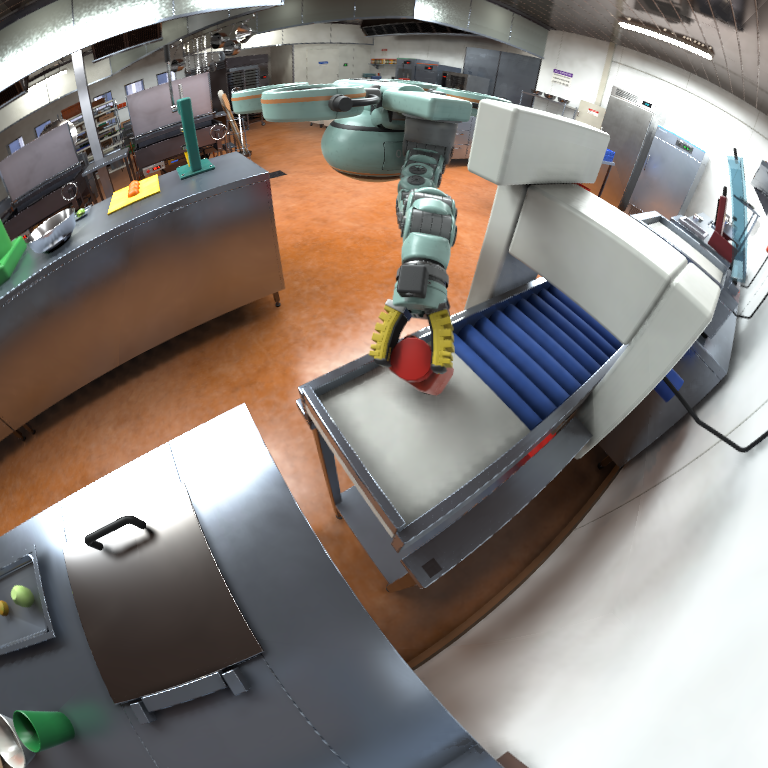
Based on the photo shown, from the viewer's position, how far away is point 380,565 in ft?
3.26

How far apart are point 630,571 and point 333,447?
0.65 m

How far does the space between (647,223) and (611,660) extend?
4.628ft

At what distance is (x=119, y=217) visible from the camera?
1095 millimetres

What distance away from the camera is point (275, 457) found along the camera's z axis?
1429 millimetres

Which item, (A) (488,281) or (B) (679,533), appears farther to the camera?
(A) (488,281)

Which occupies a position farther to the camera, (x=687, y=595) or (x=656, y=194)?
(x=656, y=194)

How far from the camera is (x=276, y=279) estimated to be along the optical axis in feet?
5.95

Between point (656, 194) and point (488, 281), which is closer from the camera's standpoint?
point (488, 281)

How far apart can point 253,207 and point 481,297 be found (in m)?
1.27

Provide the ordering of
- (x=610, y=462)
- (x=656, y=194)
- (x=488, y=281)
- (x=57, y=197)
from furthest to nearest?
1. (x=656, y=194)
2. (x=57, y=197)
3. (x=610, y=462)
4. (x=488, y=281)

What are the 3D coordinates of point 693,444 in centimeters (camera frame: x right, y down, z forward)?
(91.9, 18.0, 69.5)

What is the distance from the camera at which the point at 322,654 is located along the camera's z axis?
33.9cm

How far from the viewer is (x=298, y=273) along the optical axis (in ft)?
7.37

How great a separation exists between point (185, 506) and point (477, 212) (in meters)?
3.56

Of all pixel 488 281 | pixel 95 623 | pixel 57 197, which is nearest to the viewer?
pixel 95 623

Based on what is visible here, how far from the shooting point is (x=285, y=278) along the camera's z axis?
2205 mm

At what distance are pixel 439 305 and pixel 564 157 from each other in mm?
440

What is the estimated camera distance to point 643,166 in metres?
3.15

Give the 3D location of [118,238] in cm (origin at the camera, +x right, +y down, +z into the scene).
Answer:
(-117.4, -64.4, 107.3)

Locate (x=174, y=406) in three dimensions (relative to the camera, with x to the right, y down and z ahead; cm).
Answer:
(-110.0, 11.8, 153.9)

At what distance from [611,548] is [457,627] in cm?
68.6

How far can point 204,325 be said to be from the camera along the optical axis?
1.90m
